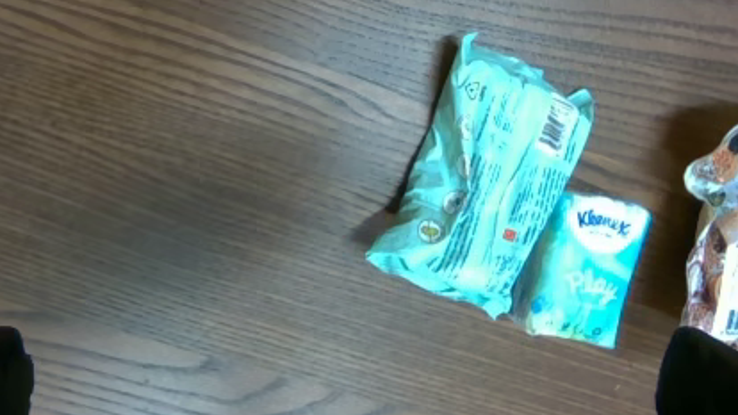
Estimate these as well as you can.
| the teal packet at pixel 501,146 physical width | 69 mm |
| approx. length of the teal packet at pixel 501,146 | 120 mm |
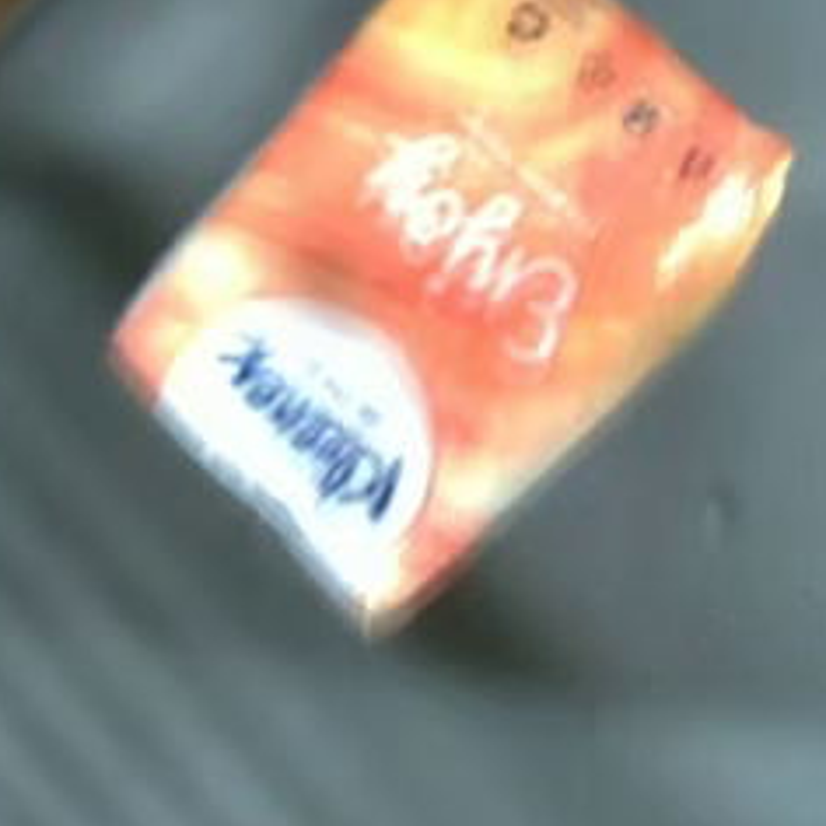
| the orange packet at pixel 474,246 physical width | 54 mm |
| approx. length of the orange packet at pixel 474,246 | 76 mm |
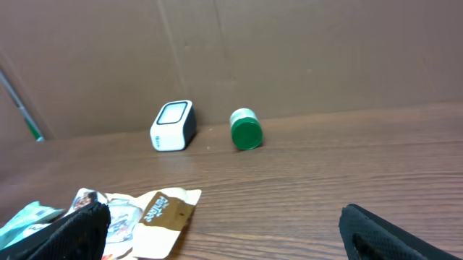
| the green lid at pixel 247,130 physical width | 62 mm |
